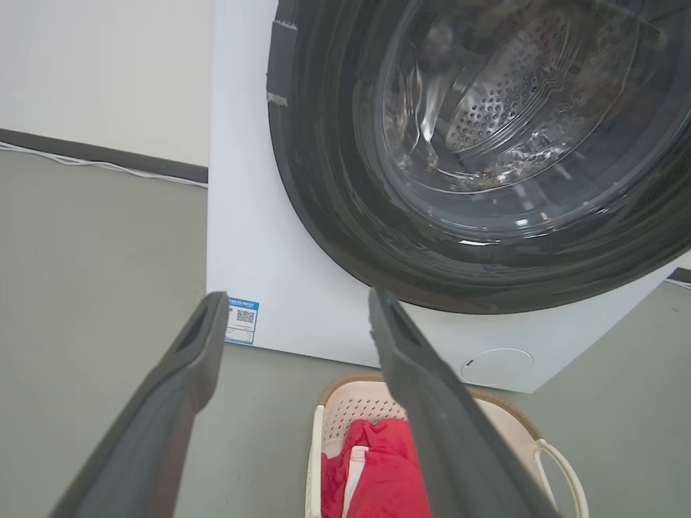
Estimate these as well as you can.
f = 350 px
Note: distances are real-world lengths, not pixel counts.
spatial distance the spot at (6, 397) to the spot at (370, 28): 676 mm
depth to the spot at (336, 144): 370 mm
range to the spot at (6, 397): 447 mm
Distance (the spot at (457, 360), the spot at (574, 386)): 418 mm
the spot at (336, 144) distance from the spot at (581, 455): 752 mm
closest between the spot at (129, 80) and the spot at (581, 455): The spot at (581, 455)
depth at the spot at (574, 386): 837 mm
